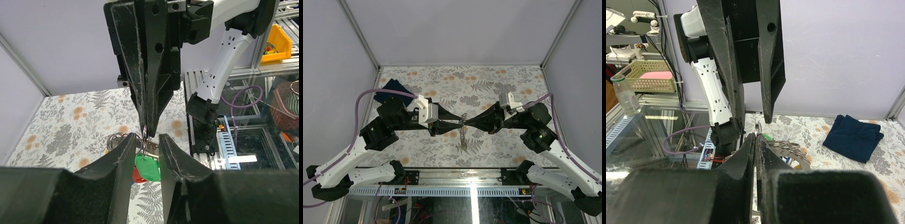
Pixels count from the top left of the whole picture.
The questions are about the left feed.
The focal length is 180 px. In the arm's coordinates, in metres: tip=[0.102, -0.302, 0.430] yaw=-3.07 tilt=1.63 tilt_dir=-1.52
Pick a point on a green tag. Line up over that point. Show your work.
Green tag: pixel (147, 167)
Going straight down, the gripper lands at: (150, 150)
Error right in the picture ≈ -0.004 m
Error up in the picture ≈ -0.011 m
Picture right, in the arm's axes = (cos(yaw), sin(yaw)) = (cos(-3.07), sin(-3.07)) = (-0.997, -0.072)
Picture up, in the arm's axes = (-sin(yaw), cos(yaw)) = (0.072, -0.997)
Move = error right × picture right + error up × picture up = -0.004 × (-0.997, -0.072) + (-0.011) × (0.072, -0.997) = (0.003, 0.011) m
Target = tip + move = (0.102, -0.302) + (0.003, 0.011) = (0.105, -0.291) m
Distance to move = √(0.003² + 0.011²) = 0.011 m
Lined up to begin with (within 0.02 m)? 0.011 < 0.02, so yes
